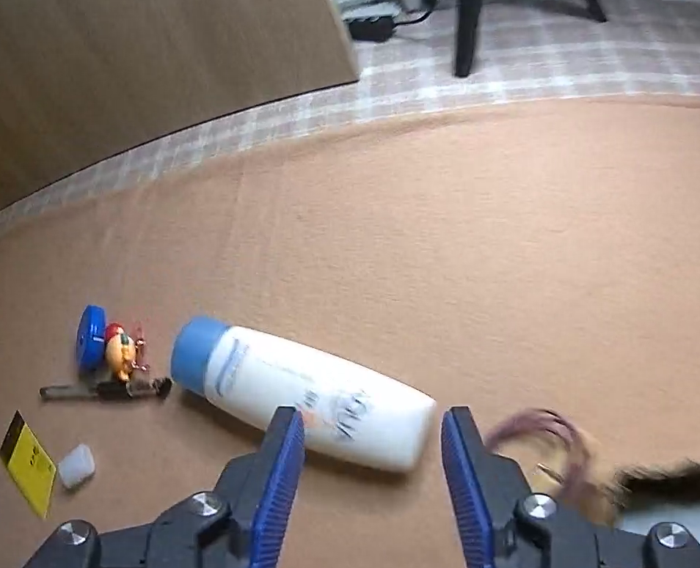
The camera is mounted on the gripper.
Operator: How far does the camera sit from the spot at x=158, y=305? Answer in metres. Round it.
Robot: Approx. 0.30 m
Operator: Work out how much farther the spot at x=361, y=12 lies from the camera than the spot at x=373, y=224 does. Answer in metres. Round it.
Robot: Approx. 0.10 m
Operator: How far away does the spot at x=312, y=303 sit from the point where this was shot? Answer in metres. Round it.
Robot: Approx. 0.26 m
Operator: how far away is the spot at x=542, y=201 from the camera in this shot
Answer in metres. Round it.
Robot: Approx. 0.24 m
